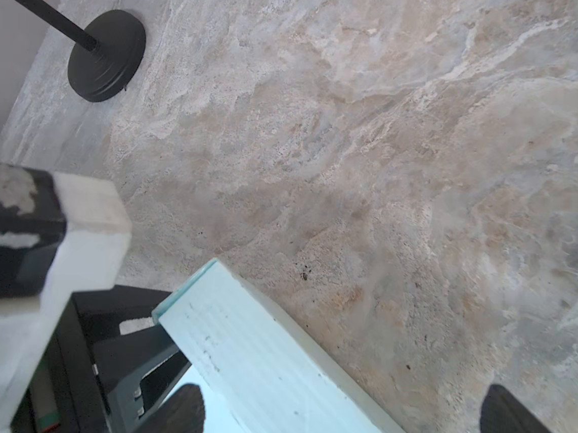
The z-distance from the camera to the spot at x=301, y=82 is 32.3 centimeters.
The z-distance from the camera to the spot at x=141, y=310 is 19.0 centimeters.
The z-distance from the camera to the spot at x=53, y=80 is 51.6 centimeters.
The z-distance from the camera to the spot at x=145, y=346 is 17.4 centimeters.
The z-distance from the camera to the spot at x=402, y=331 is 23.2 centimeters.
The z-distance from the camera to the spot at x=341, y=175 is 28.1 centimeters.
Seen from the camera, the spot at x=145, y=141 lies at a depth of 40.2 centimeters.
